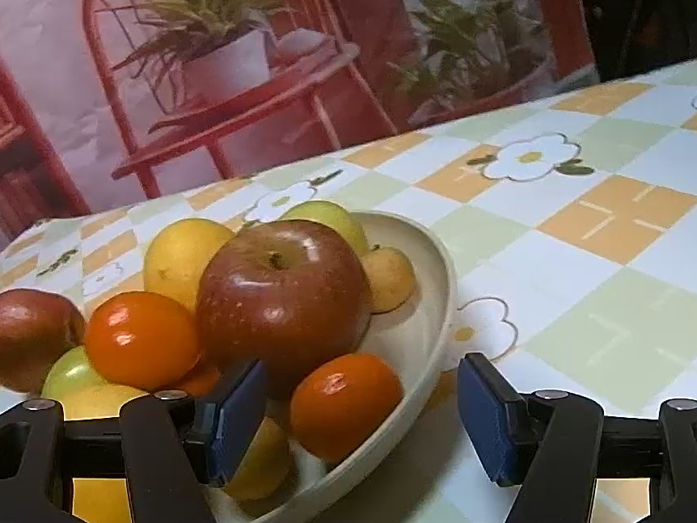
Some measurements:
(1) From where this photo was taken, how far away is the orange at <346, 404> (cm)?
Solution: 16.8 cm
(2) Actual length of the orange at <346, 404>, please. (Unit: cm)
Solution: 3.6 cm
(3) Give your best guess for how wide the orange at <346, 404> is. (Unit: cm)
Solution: 2.6 cm
